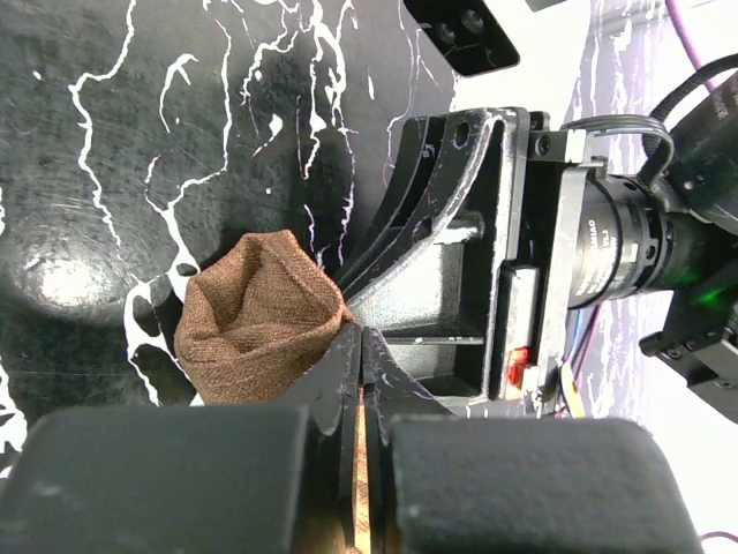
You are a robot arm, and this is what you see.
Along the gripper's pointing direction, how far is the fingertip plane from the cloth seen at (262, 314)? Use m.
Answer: 0.006 m forward.
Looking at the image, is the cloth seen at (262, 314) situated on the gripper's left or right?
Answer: Pretty sure it's left.
